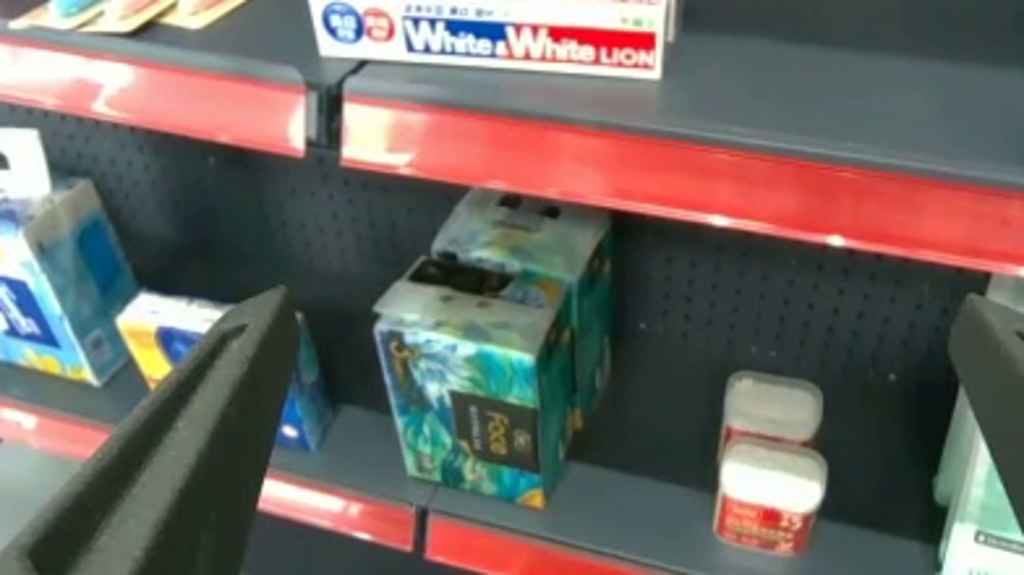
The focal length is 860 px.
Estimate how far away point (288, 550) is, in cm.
106.7
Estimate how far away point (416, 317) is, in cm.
63.3
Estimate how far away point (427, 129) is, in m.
0.470
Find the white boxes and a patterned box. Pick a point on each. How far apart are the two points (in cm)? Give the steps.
White boxes: pixel (492, 6), depth ≈ 47.7 cm
Patterned box: pixel (492, 346), depth ≈ 62.0 cm
Offset across the image ≈ 18.7 cm
Depth offset = 62.0 − 47.7 = 14.3 cm
Total distance = √(offset across the image² + depth offset²) = √(18.7² + 14.3²) = 23.5 cm
